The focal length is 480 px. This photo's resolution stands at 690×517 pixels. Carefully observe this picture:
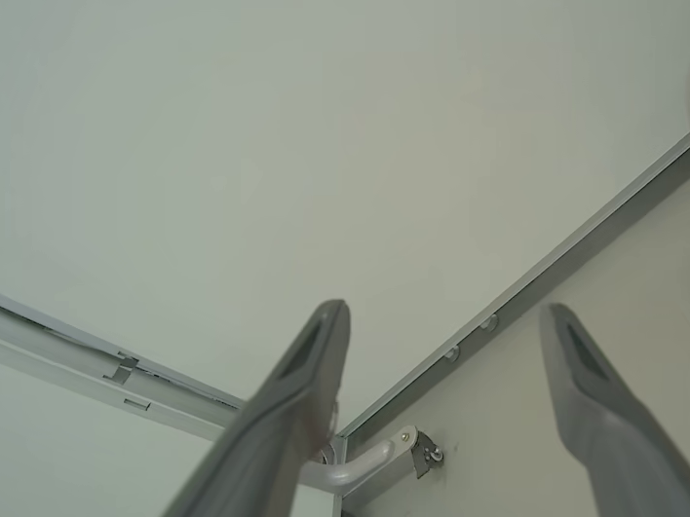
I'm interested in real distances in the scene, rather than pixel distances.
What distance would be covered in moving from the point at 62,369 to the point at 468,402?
618 mm

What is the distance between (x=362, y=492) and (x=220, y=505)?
956mm

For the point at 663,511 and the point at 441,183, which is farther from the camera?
the point at 441,183

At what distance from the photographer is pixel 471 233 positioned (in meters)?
0.682

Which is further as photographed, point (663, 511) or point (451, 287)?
point (451, 287)

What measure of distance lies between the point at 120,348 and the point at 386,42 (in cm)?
64.2

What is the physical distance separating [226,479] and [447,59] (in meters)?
0.568

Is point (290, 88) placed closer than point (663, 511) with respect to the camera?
No

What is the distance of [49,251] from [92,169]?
0.530 ft

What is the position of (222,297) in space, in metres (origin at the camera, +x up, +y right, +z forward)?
(-0.061, -0.184, 0.778)

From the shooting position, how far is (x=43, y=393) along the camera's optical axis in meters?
0.698

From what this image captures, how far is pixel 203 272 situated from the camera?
754 millimetres

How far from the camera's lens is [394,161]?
0.630 m

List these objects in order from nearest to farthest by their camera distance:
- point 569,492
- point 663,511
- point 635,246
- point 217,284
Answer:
point 663,511 → point 569,492 → point 635,246 → point 217,284

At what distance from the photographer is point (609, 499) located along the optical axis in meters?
0.065

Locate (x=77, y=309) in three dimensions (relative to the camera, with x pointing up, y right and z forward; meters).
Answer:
(-0.079, -0.406, 0.806)

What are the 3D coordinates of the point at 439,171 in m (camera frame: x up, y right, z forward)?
(0.116, 0.126, 0.632)

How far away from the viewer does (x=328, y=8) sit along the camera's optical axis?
0.539 metres

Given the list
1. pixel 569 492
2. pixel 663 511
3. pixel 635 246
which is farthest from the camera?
pixel 635 246

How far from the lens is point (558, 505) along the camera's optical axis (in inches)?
21.43

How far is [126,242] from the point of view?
730 mm

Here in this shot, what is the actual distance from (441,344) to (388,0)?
52.8 centimetres

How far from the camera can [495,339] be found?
0.818 metres
